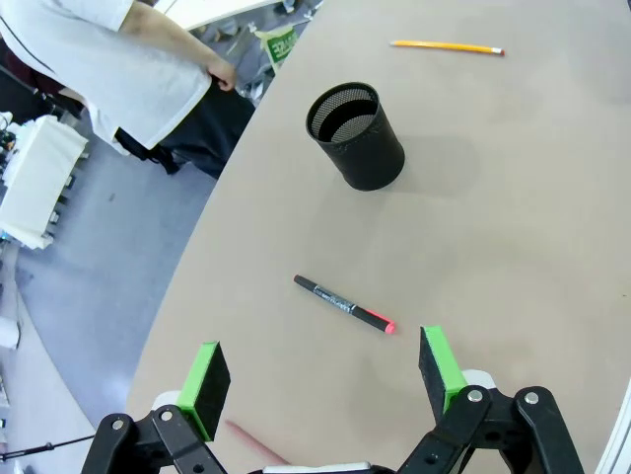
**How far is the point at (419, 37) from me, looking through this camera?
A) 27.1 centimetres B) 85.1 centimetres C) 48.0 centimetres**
C

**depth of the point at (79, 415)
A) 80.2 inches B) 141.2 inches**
A

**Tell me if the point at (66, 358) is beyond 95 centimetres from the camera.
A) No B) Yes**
B

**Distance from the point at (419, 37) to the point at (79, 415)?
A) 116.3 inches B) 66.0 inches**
A

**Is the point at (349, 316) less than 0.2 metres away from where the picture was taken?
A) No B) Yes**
A

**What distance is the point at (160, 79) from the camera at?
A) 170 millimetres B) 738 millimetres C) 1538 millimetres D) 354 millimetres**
B

